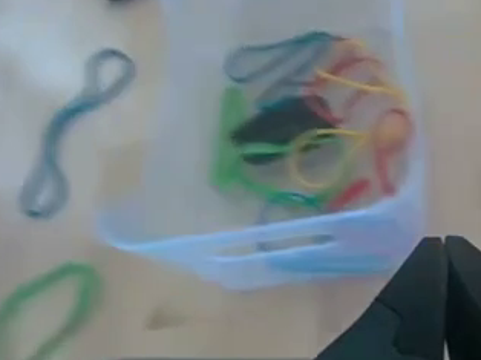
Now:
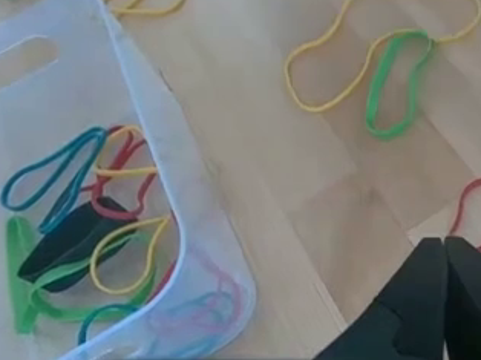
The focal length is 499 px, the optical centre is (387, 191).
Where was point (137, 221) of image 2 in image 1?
[337, 128]
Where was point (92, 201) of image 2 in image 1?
[308, 96]
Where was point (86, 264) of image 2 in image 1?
[284, 149]
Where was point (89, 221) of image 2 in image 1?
[300, 113]
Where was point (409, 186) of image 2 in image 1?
out of view
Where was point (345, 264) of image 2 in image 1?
out of view
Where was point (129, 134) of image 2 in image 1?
[350, 47]
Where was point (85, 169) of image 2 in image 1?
[303, 65]
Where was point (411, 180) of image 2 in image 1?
out of view
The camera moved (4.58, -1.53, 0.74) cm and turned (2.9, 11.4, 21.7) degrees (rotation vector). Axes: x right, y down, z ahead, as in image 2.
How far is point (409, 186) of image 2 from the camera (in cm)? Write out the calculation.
Same point in image 1: out of view, so can't triangulate
Depth by eye ≈ 26.3 cm
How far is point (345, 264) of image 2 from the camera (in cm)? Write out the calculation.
Same point in image 1: out of view, so can't triangulate
Depth by eye ≈ 24.9 cm
